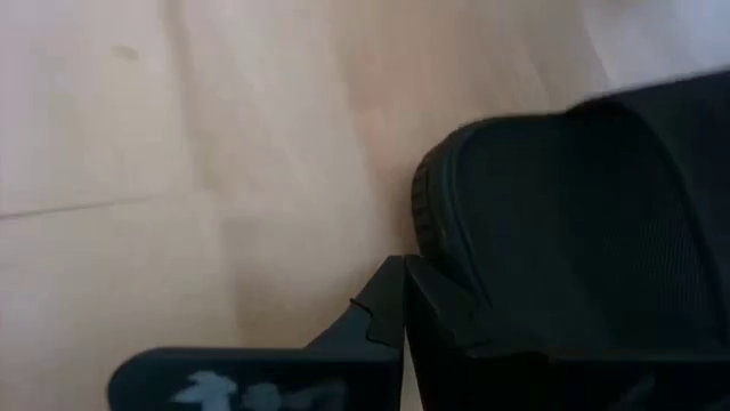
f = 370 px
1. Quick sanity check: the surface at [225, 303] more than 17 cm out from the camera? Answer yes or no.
No
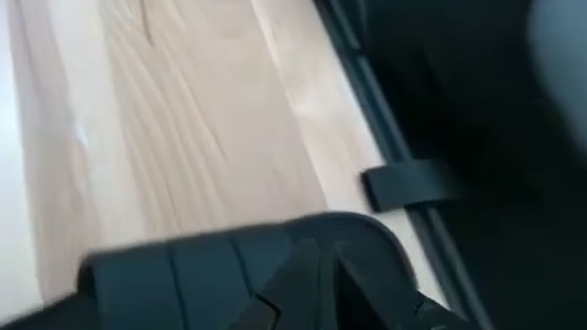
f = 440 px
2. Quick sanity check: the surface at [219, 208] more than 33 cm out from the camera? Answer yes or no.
No
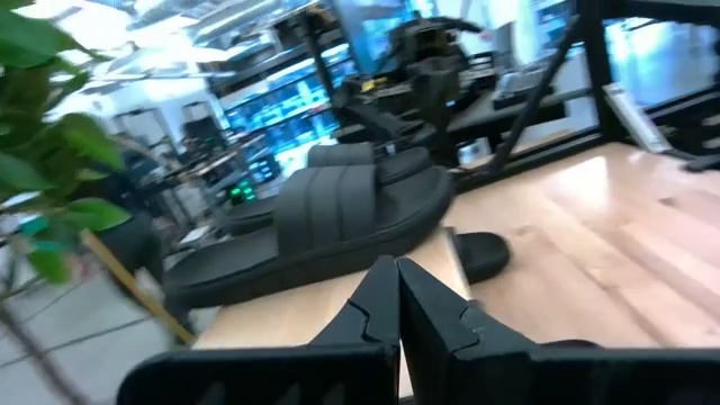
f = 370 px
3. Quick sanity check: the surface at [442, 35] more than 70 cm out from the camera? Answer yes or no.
No
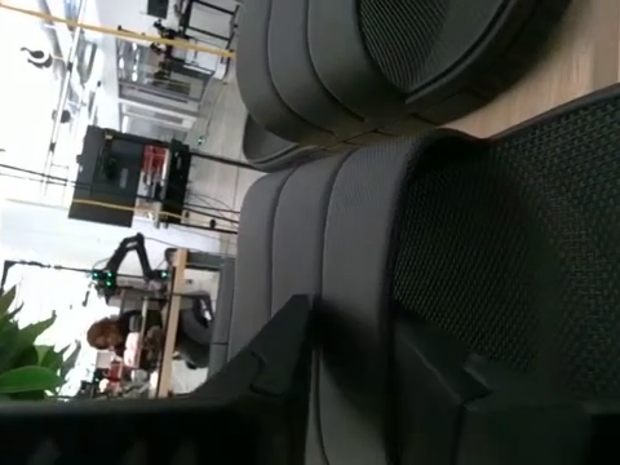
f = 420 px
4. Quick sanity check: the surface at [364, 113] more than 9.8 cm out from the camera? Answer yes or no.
Yes
